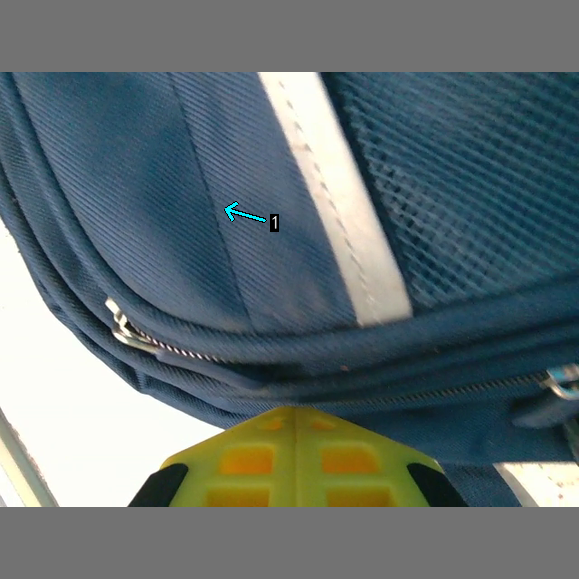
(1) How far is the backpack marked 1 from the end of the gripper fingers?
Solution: around 5.8 cm
